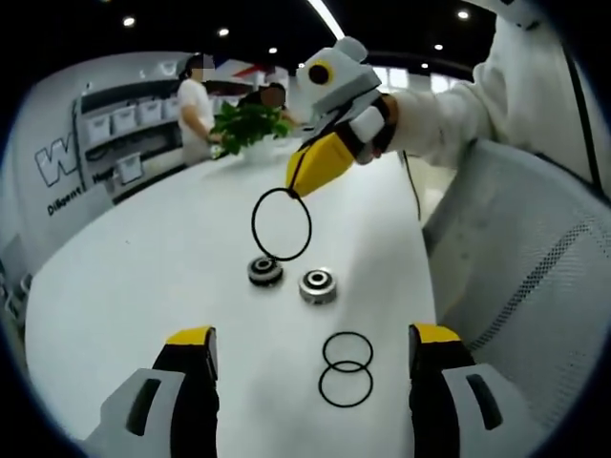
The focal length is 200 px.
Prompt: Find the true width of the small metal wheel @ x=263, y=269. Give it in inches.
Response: 1.6

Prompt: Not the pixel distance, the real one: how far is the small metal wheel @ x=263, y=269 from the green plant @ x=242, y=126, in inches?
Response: 27.3

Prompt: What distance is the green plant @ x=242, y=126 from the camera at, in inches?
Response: 27.3

